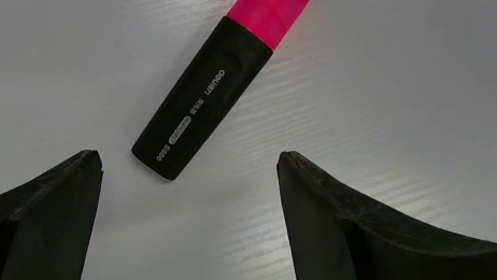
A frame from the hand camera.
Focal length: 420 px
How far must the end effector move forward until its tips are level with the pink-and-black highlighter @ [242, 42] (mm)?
56 millimeters
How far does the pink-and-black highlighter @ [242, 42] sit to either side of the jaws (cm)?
2 centimeters right
